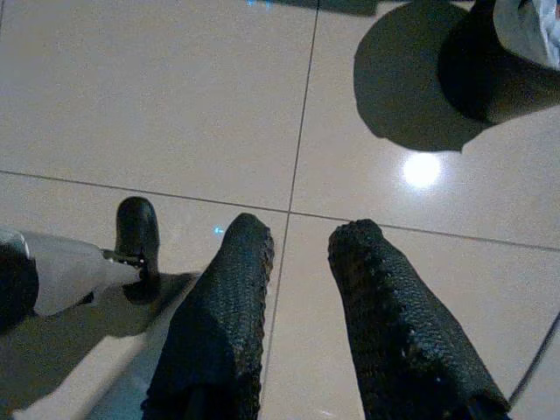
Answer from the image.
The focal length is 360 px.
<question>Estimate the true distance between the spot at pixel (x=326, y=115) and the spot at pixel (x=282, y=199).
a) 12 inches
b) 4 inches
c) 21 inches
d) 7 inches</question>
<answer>d</answer>
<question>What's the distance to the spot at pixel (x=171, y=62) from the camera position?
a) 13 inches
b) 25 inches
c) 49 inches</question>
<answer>b</answer>
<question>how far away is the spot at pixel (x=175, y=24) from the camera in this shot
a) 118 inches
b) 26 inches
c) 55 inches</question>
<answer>b</answer>
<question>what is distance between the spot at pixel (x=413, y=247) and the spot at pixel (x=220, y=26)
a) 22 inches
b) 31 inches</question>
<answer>a</answer>
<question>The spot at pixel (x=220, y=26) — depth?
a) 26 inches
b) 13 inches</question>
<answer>a</answer>
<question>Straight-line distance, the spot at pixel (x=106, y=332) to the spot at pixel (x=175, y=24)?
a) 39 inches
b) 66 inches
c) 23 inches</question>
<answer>c</answer>
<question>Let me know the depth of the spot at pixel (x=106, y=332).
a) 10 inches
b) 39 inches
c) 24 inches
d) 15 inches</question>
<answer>c</answer>
